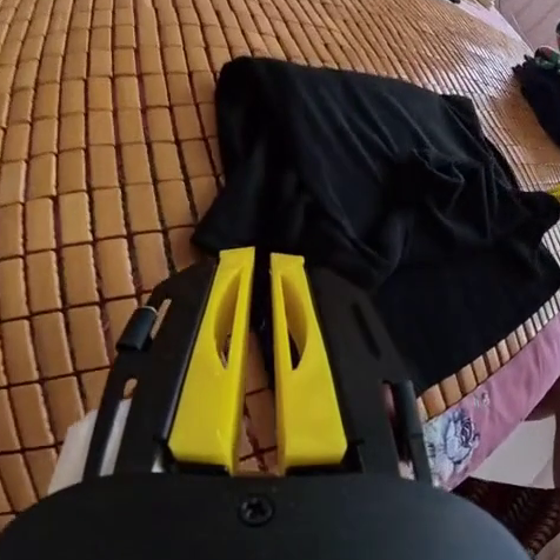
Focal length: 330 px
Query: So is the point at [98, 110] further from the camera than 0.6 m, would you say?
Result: No
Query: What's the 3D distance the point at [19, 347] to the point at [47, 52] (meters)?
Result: roughly 0.32 m
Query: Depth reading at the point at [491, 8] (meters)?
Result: That's 1.12 m.
